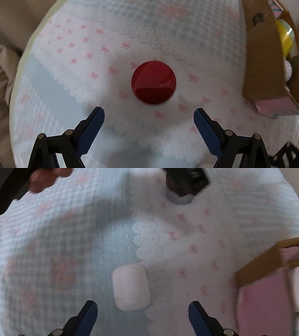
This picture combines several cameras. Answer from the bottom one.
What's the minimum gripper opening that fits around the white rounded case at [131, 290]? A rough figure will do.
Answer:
I'd put it at 5cm.
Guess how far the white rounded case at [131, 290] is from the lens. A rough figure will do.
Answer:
Around 18cm.
